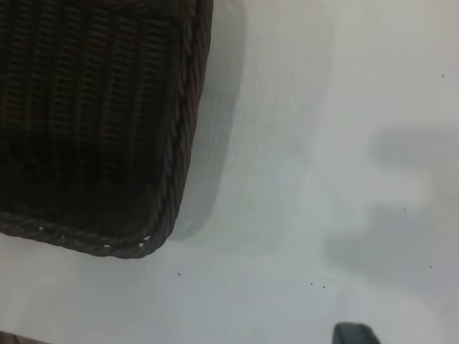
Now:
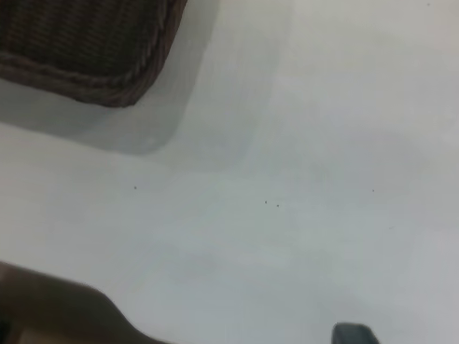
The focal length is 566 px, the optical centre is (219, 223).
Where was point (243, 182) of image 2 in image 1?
[287, 263]
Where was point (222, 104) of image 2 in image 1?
[258, 176]
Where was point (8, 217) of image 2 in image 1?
[71, 307]
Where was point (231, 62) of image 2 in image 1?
[264, 124]
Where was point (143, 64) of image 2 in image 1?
[157, 218]
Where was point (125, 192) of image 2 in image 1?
[171, 278]
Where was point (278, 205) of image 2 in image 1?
[324, 287]
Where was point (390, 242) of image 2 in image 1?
[446, 324]
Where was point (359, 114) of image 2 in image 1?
[413, 176]
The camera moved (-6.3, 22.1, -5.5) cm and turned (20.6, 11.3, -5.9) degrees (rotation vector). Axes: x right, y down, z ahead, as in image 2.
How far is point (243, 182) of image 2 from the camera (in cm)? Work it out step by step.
Same point in image 1: (287, 263)
Lens distortion: small
Corrected for the turn = (287, 263) rotated by (-20.6, -11.3, 5.9) degrees = (159, 484)
Shift in y = 484 - 182 = 302 px
Pixels from centre = 484 - 223 = 261 px
Depth = (focal length · move down - pixels from centre · move ahead) / shift = (566 · 22.1 - 261 · (-5.5)) / 302 = (12508.6 - (-1435.5)) / 302 = 13944.1 / 302 = 46.2 cm
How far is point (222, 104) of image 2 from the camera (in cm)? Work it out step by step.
Same point in image 1: (258, 176)
Lens distortion: small
Corrected for the turn = (258, 176) rotated by (-20.6, -11.3, 5.9) degrees = (138, 383)
Shift in y = 383 - 104 = 279 px
Pixels from centre = 383 - 223 = 160 px
Depth = (focal length · move down - pixels from centre · move ahead) / shift = (566 · 22.1 - 160 · (-5.5)) / 279 = (12508.6 - (-880)) / 279 = 13388.6 / 279 = 48.0 cm
